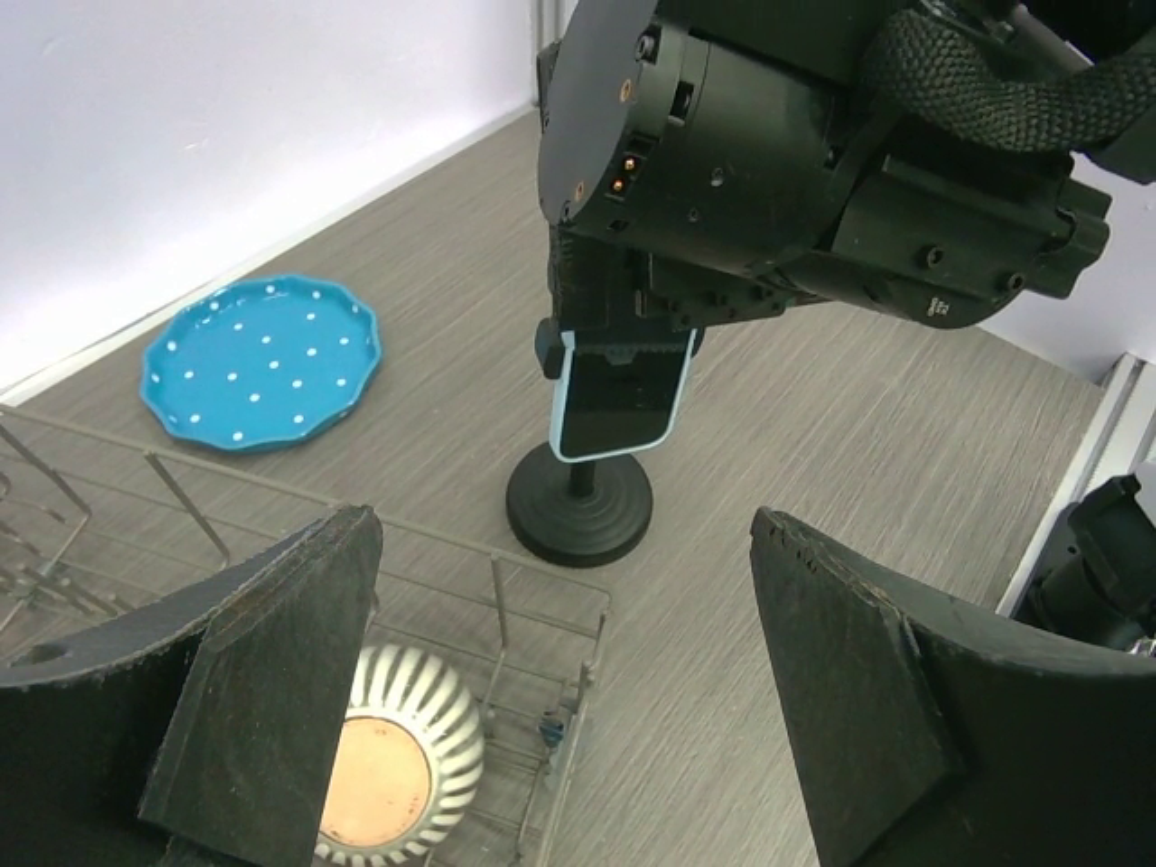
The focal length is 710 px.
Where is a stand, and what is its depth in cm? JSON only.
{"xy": [580, 515], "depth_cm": 52.3}
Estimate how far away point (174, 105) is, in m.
0.597
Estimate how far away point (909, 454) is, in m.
0.592
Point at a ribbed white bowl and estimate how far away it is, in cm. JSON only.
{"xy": [410, 717], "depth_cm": 32.1}
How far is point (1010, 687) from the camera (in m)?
0.063
